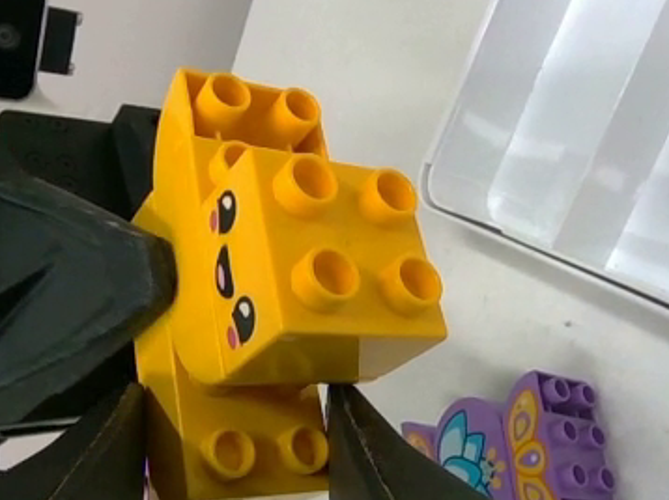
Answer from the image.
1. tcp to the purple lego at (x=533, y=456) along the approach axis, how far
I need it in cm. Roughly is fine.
5 cm
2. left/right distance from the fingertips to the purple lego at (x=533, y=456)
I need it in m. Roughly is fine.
0.10 m to the right
